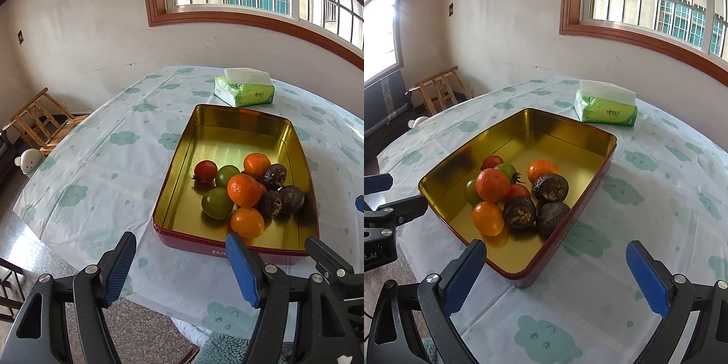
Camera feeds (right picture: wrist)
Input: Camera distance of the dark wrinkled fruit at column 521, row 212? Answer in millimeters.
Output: It's about 174 millimeters away.
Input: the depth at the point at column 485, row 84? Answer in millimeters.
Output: Approximately 1574 millimeters.
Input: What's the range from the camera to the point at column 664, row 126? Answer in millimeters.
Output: Maybe 400 millimeters.
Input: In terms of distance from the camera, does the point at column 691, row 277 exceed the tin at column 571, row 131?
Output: Nope.
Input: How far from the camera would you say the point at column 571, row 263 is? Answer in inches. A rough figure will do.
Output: Roughly 7 inches from the viewpoint.
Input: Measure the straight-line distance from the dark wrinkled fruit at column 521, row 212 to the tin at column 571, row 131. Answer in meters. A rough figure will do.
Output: About 0.18 meters.
